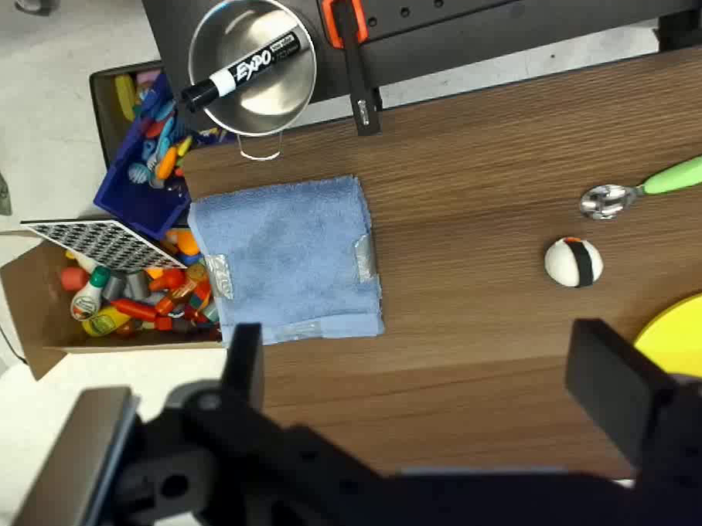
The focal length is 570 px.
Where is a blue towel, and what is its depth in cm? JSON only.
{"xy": [290, 262], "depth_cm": 57.1}
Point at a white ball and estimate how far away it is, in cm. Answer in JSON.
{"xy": [569, 263], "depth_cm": 52.3}
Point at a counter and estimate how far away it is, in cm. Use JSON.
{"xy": [467, 178], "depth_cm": 52.6}
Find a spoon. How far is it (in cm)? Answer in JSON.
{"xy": [677, 176], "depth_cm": 48.9}
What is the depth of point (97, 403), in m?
0.111
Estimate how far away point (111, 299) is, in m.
1.465
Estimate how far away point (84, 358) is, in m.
1.721
